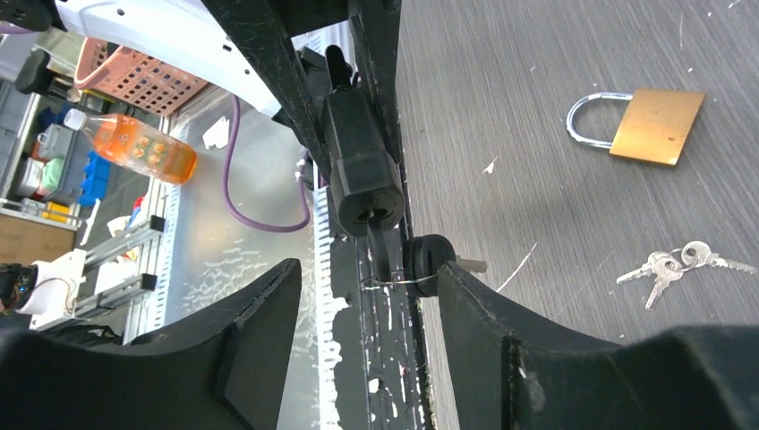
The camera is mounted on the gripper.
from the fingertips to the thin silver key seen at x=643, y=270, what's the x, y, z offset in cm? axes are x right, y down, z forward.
(22.1, 2.3, 16.1)
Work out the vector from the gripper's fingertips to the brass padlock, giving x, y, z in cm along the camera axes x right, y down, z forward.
(24.7, -11.1, 17.5)
